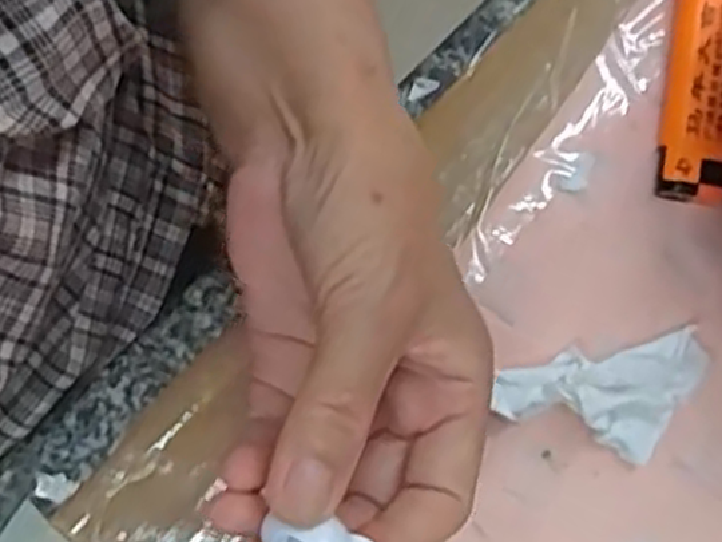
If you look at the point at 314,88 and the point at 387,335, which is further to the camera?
the point at 314,88

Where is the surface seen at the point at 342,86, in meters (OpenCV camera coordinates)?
(-0.005, -0.051, 0.272)

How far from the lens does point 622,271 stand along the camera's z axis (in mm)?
327

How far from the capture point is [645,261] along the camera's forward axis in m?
0.328

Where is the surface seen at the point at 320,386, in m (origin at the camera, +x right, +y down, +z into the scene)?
(-0.010, 0.028, 0.240)

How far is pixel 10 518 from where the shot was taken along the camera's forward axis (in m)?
0.317

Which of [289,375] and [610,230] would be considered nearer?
[289,375]

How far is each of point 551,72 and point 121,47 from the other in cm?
15.6

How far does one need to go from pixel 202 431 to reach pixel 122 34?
0.445ft

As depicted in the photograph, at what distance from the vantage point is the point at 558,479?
1.038 feet

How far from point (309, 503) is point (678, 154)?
0.575ft

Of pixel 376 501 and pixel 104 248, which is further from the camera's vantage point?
pixel 104 248

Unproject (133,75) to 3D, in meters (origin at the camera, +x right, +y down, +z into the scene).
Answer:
(-0.084, -0.072, 0.361)

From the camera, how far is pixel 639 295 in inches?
12.77

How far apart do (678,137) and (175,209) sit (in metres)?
0.186

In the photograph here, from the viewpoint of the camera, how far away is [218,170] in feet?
1.299

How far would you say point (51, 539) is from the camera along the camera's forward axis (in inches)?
12.45

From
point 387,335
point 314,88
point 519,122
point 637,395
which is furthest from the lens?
point 519,122

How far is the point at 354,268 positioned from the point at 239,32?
3.36 inches

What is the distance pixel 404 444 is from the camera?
283 millimetres

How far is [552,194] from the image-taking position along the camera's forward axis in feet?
1.084

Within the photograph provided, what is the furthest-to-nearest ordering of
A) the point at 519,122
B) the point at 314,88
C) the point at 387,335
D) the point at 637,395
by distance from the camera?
the point at 519,122, the point at 637,395, the point at 314,88, the point at 387,335

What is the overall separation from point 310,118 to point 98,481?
141 mm
